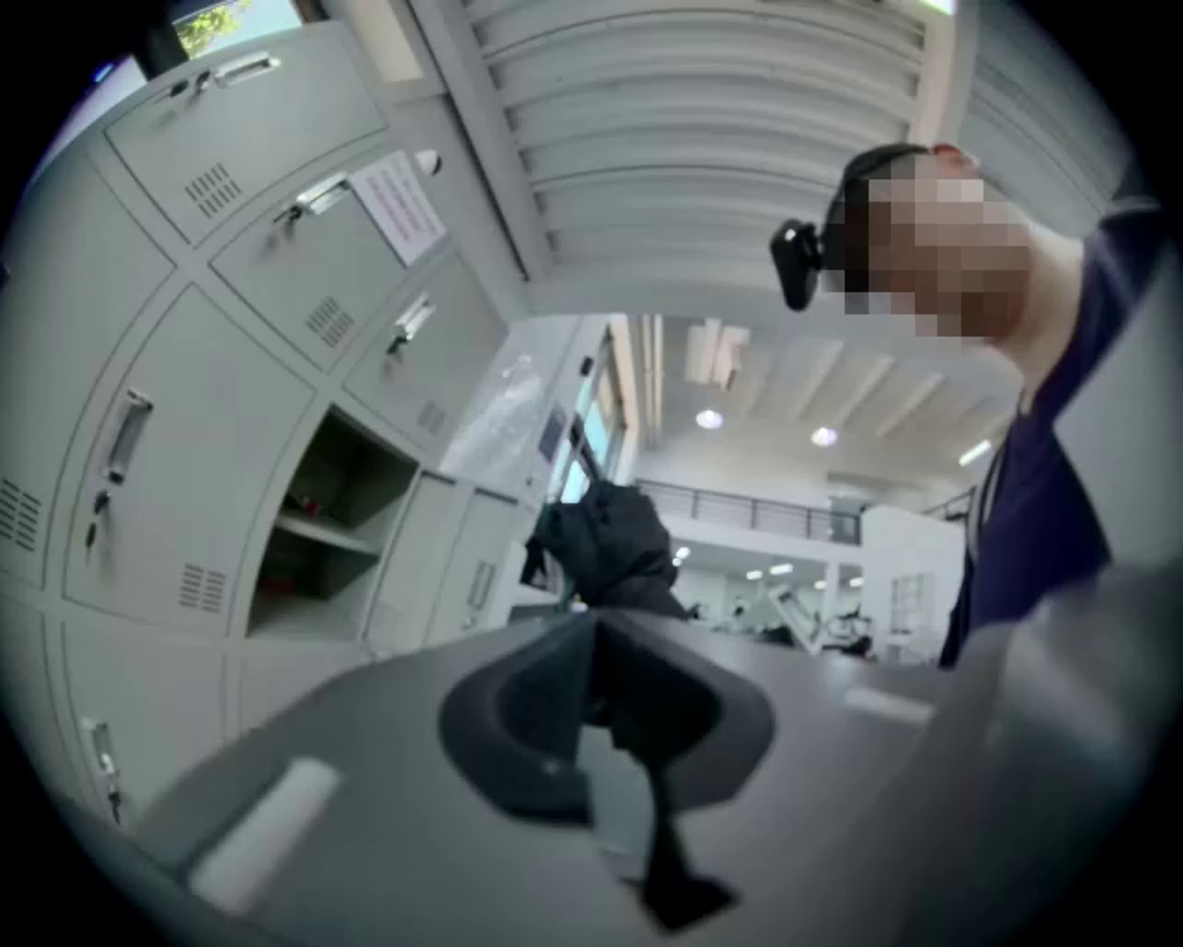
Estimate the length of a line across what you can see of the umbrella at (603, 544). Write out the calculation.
Actual span: about 11.9 cm
Edge pixels: (532, 535), (673, 553)
Span in the image = sqrt((673 - 532)^2 + (553 - 535)^2) = 142 px
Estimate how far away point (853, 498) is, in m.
4.476
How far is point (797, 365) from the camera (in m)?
3.736
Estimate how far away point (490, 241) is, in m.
1.158
